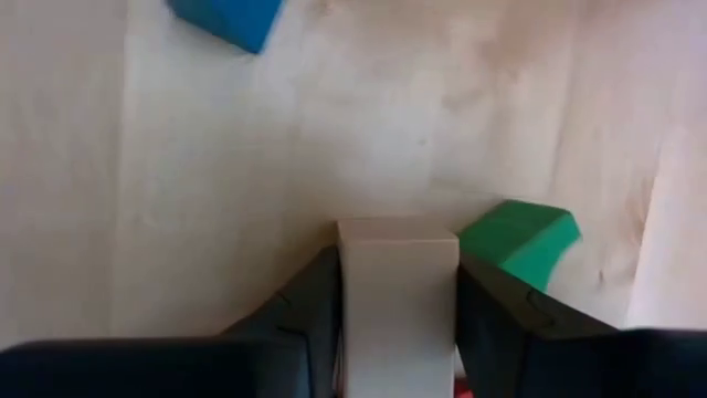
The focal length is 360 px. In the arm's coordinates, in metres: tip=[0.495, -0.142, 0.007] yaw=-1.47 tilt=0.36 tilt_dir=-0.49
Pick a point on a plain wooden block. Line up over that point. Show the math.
Plain wooden block: at (399, 250)
Where the gripper would land: (390, 260)
Gap right in the image ≈ -0.005 m, ignoring height (the point only appears right of the landing spot because of the viewpoint)
Gap up in the image ≈ 0.008 m
Image right, in the arm's axes = (cos(yaw), sin(yaw)) = (cos(-1.47), sin(-1.47)) = (0.101, -0.995)
Image up, in the arm's axes = (-sin(yaw), cos(yaw)) = (0.995, 0.101)
Move = gap right × image right + gap up × image up = -0.005 × (0.101, -0.995) + 0.008 × (0.995, 0.101) = (0.007, 0.006) m
Goal = tip + move = (0.495, -0.142) + (0.007, 0.006) = (0.502, -0.136) m
Length of the move = √(0.007² + 0.006²) = 0.009 m
Lined up to begin with (within 0.02 m)? 0.009 < 0.02, so yes
